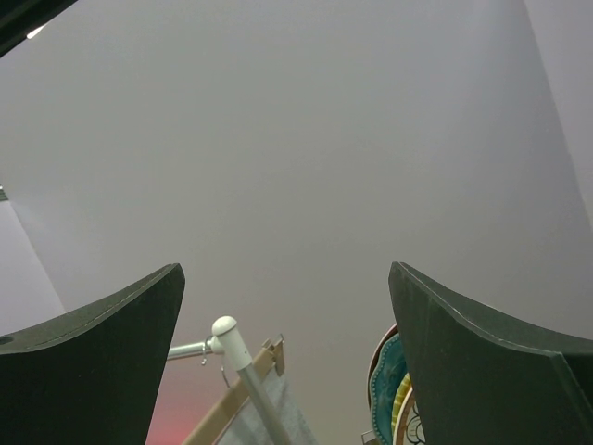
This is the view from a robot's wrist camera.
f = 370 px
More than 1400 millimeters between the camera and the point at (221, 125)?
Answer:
No.
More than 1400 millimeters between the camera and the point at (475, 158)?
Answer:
No.
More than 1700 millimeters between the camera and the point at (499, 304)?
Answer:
No.
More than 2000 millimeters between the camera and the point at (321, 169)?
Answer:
No.
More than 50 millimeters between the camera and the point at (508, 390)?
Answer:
Yes.
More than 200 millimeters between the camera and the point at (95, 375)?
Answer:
No.
